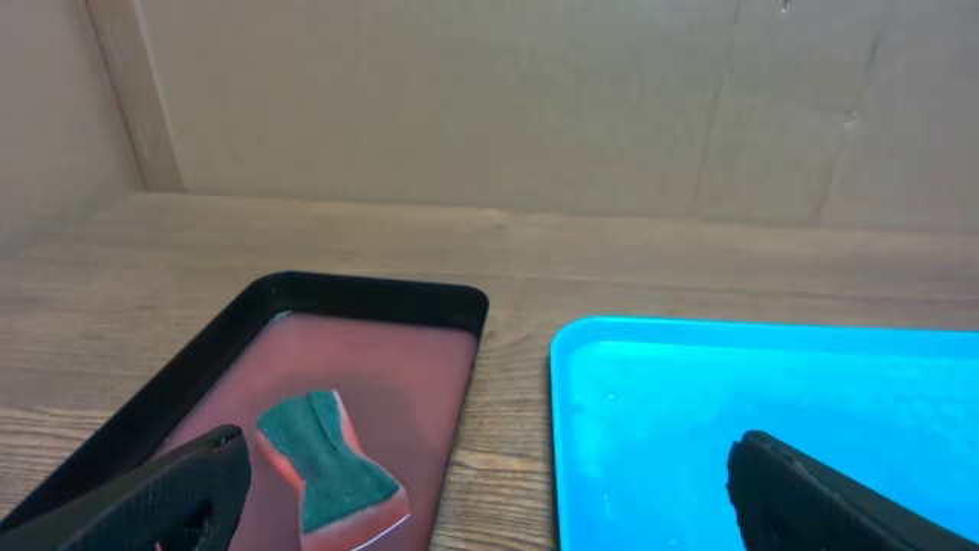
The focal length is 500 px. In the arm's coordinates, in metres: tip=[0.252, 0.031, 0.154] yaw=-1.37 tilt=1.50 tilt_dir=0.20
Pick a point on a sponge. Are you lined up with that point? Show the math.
Sponge: pixel (352, 495)
Spot straight below the gripper: below the picture
Offset right in the picture ≈ -0.062 m
Offset up in the picture ≈ 0.087 m
Picture right, in the arm's axes = (cos(yaw), sin(yaw)) = (cos(-1.37), sin(-1.37)) = (0.199, -0.980)
Picture up, in the arm's axes = (-sin(yaw), cos(yaw)) = (0.980, 0.199)
Move = offset right × picture right + offset up × picture up = -0.062 × (0.199, -0.980) + 0.087 × (0.980, 0.199) = (0.073, 0.078) m
New position = tip + move = (0.252, 0.031) + (0.073, 0.078) = (0.325, 0.109) m
Distance to move = √(0.073² + 0.078²) = 0.107 m
Lined up (within 0.02 m)? 0.107 ≥ 0.02, so no
